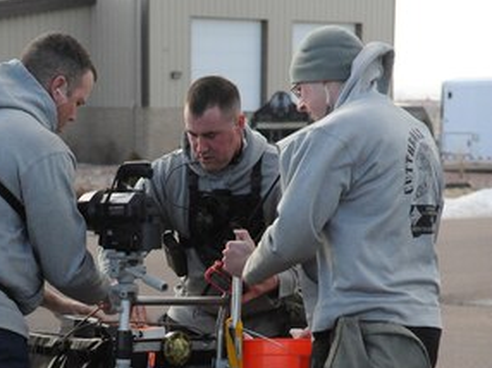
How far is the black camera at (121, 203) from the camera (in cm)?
434.0
